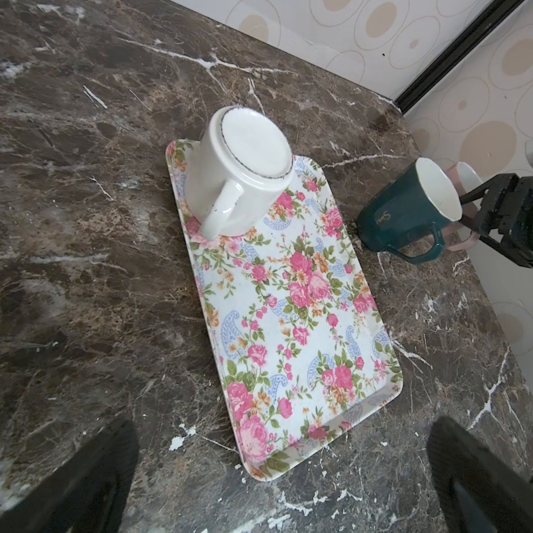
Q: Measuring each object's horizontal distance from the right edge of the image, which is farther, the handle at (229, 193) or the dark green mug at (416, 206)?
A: the handle
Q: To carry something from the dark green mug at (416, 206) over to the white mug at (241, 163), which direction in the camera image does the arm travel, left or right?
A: left
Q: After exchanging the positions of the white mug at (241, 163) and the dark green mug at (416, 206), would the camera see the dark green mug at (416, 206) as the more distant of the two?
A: no
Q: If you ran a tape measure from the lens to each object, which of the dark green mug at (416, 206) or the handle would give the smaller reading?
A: the handle
